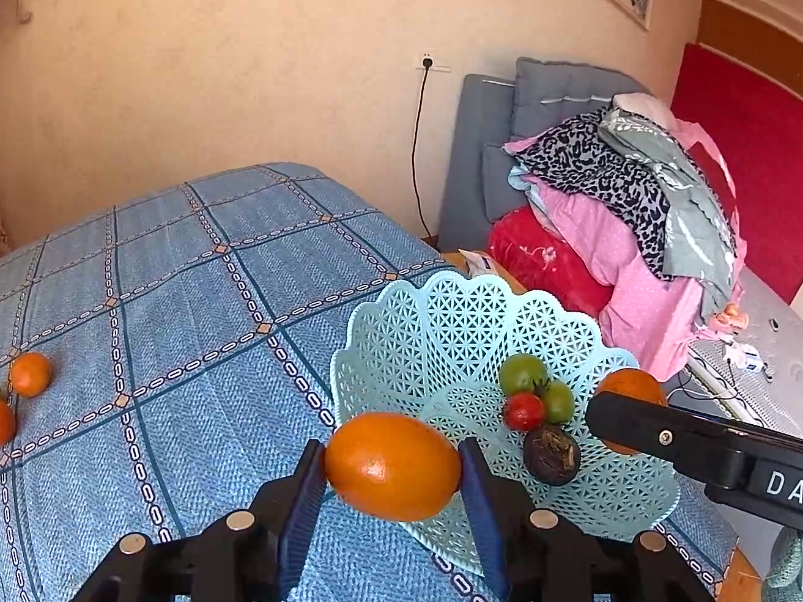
**Question:** To bring the smooth orange near <390, 466> to the green fruit near <523, 371>, should the robot move it toward the left or the right side of the image? Return JSON.
**Answer:** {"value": "right"}

**Question:** The blue checked cloth near <189, 316>: which way does the green fruit near <523, 371> have to move to get there, right or left? Return JSON.
**Answer:** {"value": "left"}

**Question:** The blue checked cloth near <189, 316> is where the red tomato near <523, 413> has to end up. Which way does it move, left or right? Return JSON.
**Answer:** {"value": "left"}

**Question:** is the smooth orange near <390, 466> narrow enough for a gripper opening of 6.9 cm? Return JSON.
**Answer:** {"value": true}

**Question:** with the red tomato near <523, 413> as reference, is the blue checked cloth near <189, 316> up or down in the image
Return JSON.
**Answer:** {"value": "up"}

**Question:** To reach the blue checked cloth near <189, 316> in this image, which way should the smooth orange near <390, 466> go vertically? Return JSON.
**Answer:** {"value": "up"}

